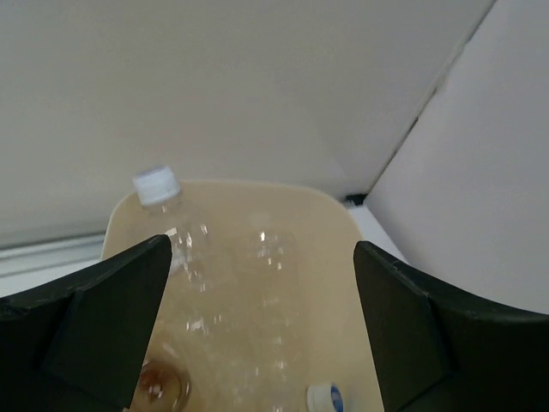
Does this frame include the plastic bottles? (Y/N)

Y

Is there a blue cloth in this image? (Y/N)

N

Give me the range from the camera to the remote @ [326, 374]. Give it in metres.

I can't see the remote here.

